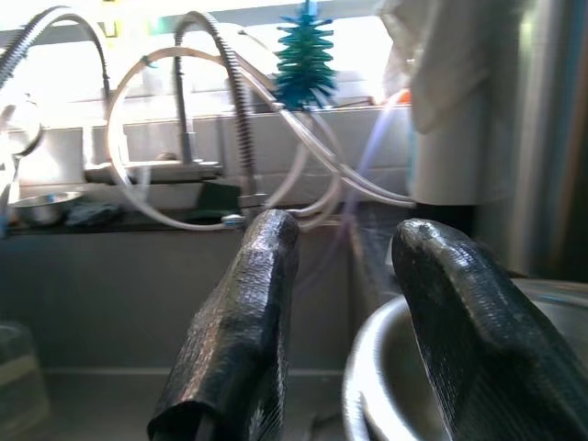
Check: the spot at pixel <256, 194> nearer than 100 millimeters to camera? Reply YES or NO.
NO
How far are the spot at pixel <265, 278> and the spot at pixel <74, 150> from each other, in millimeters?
558 millimeters
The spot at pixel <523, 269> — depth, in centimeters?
25.1 centimeters
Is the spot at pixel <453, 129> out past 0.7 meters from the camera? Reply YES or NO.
NO
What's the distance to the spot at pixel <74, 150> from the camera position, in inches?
20.5 inches
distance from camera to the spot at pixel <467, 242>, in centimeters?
7.5 centimeters
